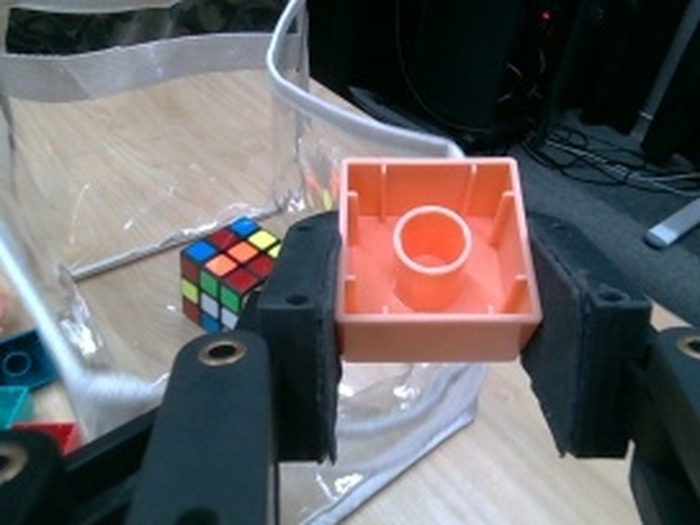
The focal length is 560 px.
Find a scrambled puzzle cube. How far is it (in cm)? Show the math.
Location: (227, 261)
Endpoints: (188, 318), (252, 221)
Size in pixels = √((252 − 188)² + (318 − 221)²) = 116 px
True size ≈ 7.7 cm
Depth = focal length × true size ÷ size in pixels = 560 × 7.7 ÷ 116 = 37.2 cm
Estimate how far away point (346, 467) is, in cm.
31.0
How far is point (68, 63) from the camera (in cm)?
27.9
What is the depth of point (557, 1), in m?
1.866
